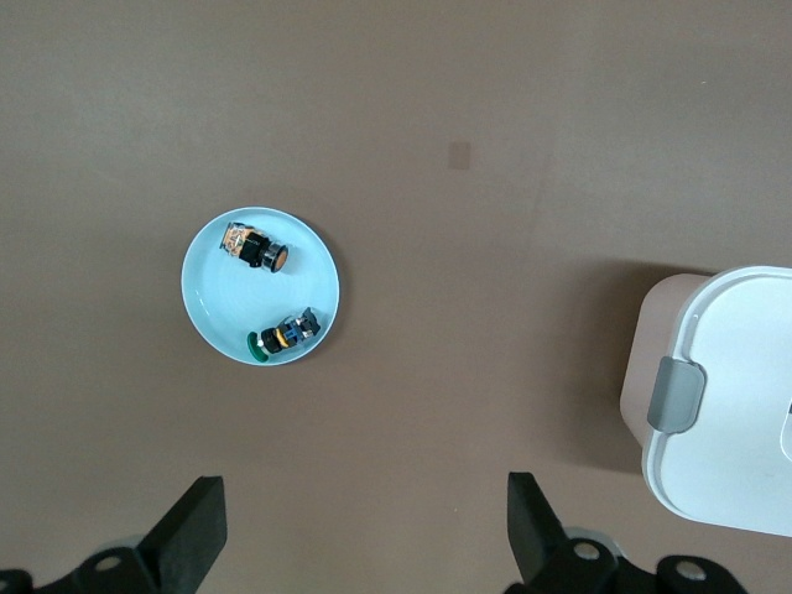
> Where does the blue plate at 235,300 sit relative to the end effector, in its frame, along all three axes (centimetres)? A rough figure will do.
19cm left, 3cm up and 41cm forward
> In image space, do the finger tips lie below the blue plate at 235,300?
yes
